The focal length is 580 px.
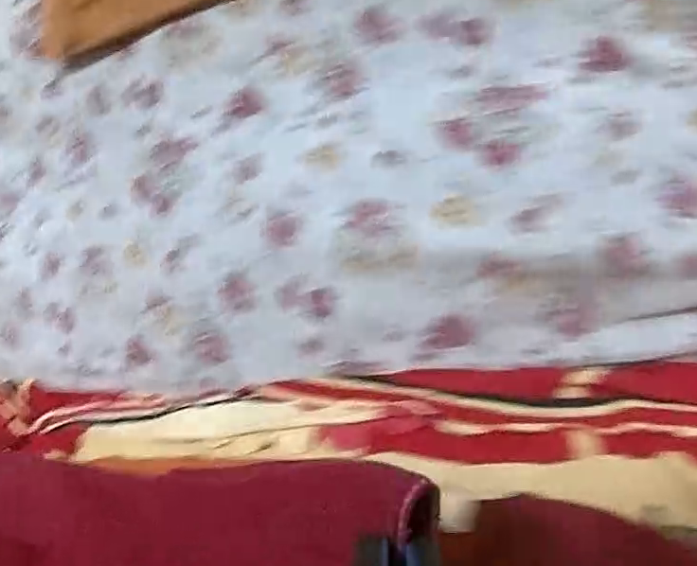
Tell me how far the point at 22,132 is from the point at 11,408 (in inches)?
11.15

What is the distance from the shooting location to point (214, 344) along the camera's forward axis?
433 mm

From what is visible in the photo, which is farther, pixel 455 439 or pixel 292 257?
pixel 292 257

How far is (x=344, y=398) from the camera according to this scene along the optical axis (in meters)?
0.378

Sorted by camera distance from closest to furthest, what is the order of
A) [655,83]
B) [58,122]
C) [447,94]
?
[655,83] < [447,94] < [58,122]

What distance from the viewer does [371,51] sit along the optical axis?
0.393 meters

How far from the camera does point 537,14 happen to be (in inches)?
13.72

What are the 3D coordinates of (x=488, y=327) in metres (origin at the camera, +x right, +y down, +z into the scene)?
(0.087, 0.027, 0.354)

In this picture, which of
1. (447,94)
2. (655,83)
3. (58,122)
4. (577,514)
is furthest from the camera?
(58,122)

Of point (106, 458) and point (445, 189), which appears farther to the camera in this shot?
point (106, 458)

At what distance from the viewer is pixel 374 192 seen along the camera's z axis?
37.9 cm

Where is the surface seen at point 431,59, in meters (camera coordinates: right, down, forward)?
(0.054, -0.157, 0.380)

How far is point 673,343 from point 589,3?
0.228 meters

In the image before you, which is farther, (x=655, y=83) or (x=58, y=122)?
(x=58, y=122)

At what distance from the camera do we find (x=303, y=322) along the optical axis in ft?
1.314

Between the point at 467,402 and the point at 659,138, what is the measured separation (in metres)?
0.205

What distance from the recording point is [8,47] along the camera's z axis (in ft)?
1.637

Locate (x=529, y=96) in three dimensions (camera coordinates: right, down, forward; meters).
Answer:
(0.114, -0.126, 0.353)

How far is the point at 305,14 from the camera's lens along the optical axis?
401 millimetres

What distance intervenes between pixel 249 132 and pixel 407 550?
370 millimetres

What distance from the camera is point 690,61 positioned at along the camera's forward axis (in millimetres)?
309

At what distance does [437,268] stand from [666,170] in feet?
0.510

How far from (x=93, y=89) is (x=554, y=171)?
0.397m
